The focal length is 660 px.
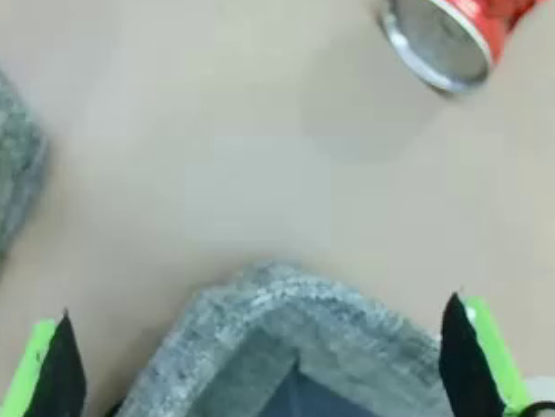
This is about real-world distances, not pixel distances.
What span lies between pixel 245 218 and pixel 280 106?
0.046 meters

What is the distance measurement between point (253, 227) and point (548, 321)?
0.139 meters

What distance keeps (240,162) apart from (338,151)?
39 millimetres

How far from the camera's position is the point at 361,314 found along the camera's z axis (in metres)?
0.190

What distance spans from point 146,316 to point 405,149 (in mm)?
122

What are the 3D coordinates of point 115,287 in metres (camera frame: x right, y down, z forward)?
(-0.060, 0.030, 0.243)

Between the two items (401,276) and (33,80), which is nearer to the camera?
(33,80)

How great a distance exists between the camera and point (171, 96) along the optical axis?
0.250 metres

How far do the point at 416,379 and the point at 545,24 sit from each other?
0.176 m

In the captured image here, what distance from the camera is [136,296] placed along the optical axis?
24.5cm

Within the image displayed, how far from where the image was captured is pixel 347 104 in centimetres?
26.4

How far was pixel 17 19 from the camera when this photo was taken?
24.0cm

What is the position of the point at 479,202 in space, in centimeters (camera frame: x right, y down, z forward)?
(8.6, -0.2, 27.3)

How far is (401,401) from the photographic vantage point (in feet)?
0.791

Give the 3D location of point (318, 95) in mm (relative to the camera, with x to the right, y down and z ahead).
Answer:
(16, -45, 261)

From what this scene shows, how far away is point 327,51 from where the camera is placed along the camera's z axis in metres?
0.263

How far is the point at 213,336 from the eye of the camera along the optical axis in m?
0.186

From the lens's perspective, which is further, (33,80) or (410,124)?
(410,124)

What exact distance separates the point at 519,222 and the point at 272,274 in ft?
0.368

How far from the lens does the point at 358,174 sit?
263 mm
